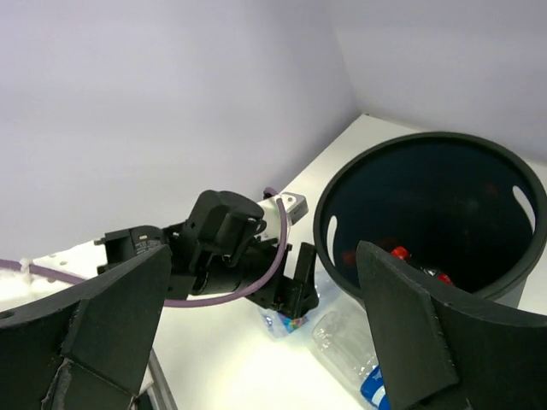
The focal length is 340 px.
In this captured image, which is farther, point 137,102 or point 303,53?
point 303,53

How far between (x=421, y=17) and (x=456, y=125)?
0.21 metres

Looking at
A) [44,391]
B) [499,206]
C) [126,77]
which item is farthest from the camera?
[126,77]

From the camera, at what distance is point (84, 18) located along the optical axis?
48.4 centimetres

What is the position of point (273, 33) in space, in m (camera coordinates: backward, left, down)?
(-0.651, 0.004, -0.337)

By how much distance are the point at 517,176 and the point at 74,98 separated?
1.922ft

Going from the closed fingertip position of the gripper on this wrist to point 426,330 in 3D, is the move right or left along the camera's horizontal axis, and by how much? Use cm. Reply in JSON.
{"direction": "right", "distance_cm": 4.2}

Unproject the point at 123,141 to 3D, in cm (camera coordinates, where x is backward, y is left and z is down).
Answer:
(-58.4, 26.3, -11.5)

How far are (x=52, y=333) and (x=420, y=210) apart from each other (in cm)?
41.2

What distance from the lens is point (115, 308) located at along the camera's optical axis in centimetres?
9.8

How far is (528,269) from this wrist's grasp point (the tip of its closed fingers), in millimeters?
208

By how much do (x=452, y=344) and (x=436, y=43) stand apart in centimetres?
60.1

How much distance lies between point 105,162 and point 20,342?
1.920 ft

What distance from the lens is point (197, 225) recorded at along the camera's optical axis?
0.35 meters

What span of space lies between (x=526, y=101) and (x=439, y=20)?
0.18m

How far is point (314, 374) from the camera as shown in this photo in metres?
0.49

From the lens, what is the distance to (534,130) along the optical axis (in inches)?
20.49

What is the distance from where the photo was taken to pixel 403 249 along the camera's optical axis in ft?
1.46

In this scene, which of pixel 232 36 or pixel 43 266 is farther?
pixel 232 36

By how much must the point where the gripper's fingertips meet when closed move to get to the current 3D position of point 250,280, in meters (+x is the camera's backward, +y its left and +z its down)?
(-0.255, 0.024, 0.068)

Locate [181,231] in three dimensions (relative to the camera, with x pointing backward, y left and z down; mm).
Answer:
(-379, 105, 26)

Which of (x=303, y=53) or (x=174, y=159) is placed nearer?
(x=174, y=159)

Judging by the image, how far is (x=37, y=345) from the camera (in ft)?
0.22

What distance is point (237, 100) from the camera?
669 mm

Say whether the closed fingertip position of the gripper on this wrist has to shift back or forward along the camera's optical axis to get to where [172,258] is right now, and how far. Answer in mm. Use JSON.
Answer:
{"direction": "forward", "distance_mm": 211}

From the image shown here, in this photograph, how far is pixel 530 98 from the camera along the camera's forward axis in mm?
489

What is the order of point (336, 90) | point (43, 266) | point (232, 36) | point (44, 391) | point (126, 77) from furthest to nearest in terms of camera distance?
1. point (336, 90)
2. point (232, 36)
3. point (126, 77)
4. point (43, 266)
5. point (44, 391)
